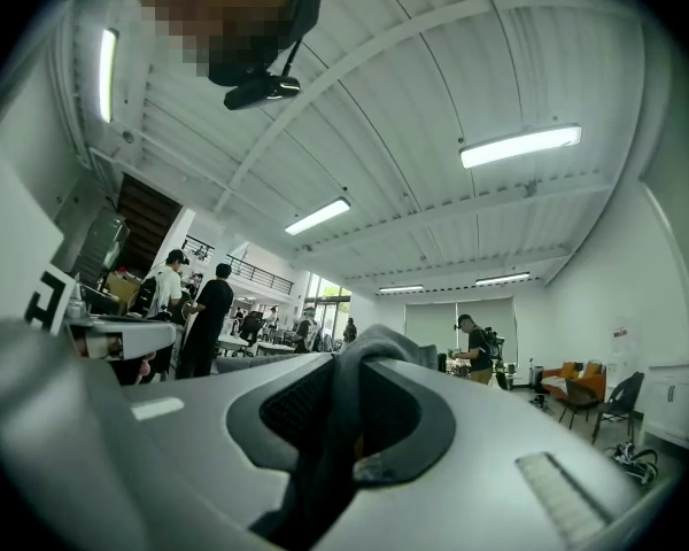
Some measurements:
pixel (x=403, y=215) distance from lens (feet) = 7.5
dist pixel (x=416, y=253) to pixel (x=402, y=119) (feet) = 7.9
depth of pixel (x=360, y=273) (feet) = 15.1
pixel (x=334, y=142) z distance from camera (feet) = 4.7
